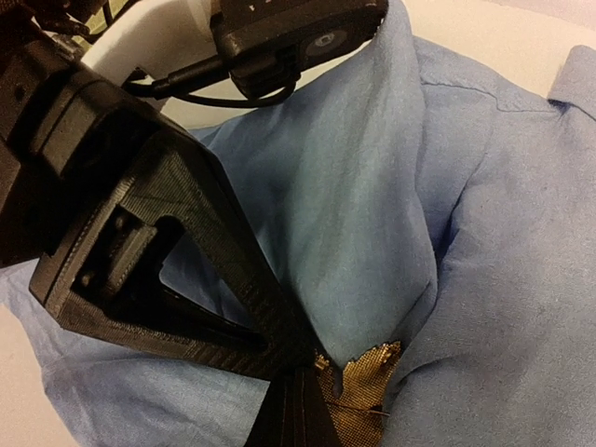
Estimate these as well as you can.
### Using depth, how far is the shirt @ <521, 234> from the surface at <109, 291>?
13.5 centimeters

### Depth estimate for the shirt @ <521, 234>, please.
9.4 centimeters

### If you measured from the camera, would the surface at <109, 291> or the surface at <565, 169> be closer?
the surface at <109, 291>

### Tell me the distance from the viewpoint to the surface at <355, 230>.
9.7 centimeters

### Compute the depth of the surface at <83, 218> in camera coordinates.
6.8 centimeters

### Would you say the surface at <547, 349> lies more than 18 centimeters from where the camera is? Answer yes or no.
no

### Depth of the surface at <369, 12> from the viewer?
7.9 centimeters

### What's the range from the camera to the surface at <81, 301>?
7.2 centimeters

